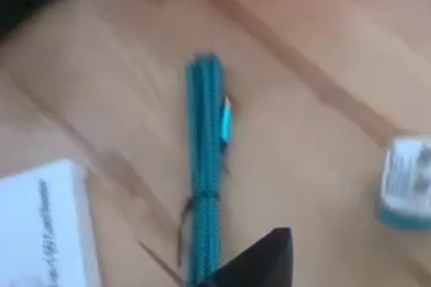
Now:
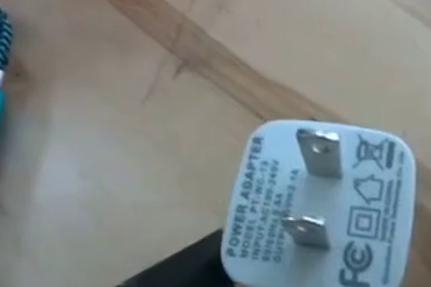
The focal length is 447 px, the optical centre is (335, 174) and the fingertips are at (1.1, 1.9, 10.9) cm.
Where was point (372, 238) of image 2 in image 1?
out of view
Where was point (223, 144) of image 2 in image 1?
[349, 144]
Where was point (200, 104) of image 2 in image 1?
[331, 121]
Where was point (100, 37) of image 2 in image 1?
[273, 81]
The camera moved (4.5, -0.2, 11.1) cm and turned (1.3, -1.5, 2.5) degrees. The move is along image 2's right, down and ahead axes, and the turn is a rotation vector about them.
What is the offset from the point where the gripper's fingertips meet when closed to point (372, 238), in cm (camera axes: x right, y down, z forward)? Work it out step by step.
In image 1: out of view, so can't triangulate
Depth by eye ≈ 7.9 cm
Right of the camera = (x − centre x) × depth ÷ focal length = (372 − 335) × 7.9 ÷ 447 = 0.7 cm
Down from the camera = (y − centre y) × depth ÷ focal length = (238 − 174) × 7.9 ÷ 447 = 1.1 cm
Offset = (right, down, depth) − fingertips = (0.7, 1.1, 7.9) − (1.1, 1.9, 10.9) = (-0.4, -0.8, -3.0) cm
Between the fingers? maybe
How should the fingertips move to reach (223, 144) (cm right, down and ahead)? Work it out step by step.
In image 1: (349, 144)
Lens distortion: small
With the camera's turn undone = (349, 144) rotated by (-1.3, 1.5, -2.5) degrees = (360, 153)
Disparity in x = 360 − 223 = 137 px
Pixels from centre = 360 − 335 = 25 px
Depth = (focal length × move right − pixels from centre × move ahead) ÷ disparity = (447 × 4.5 − 25 × 11.1) ÷ 137 = (2011.5 − 277.5) ÷ 137 = 1734 ÷ 137 = 12.7 cm
Right of the camera = (x − centre x) × depth ÷ focal length = (223 − 335) × 12.7 ÷ 447 = -3.2 cm
Down from the camera = (y − centre y) × depth ÷ focal length = (144 − 174) × 12.7 ÷ 447 = -0.9 cm
Offset = (right, down, depth) − fingertips = (-3.2, -0.9, 12.7) − (1.1, 1.9, 10.9) = (-4.3, -2.8, 1.8) cm
Between the fingers? no
